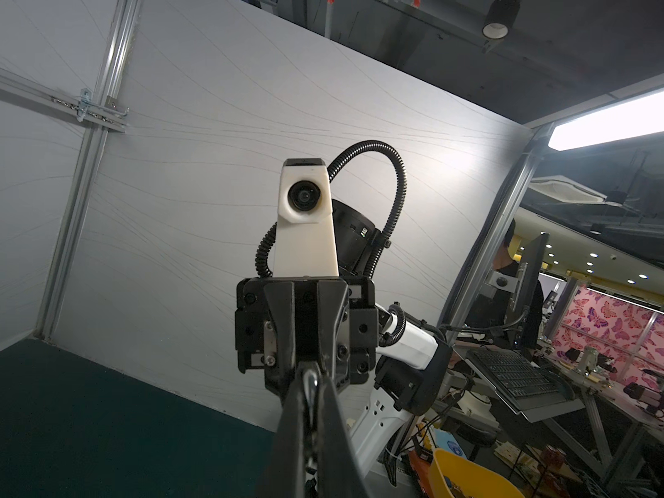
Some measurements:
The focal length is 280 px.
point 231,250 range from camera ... 72 cm
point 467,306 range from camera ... 76 cm
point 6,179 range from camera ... 48 cm
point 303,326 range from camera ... 19 cm
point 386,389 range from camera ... 49 cm
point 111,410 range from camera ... 59 cm
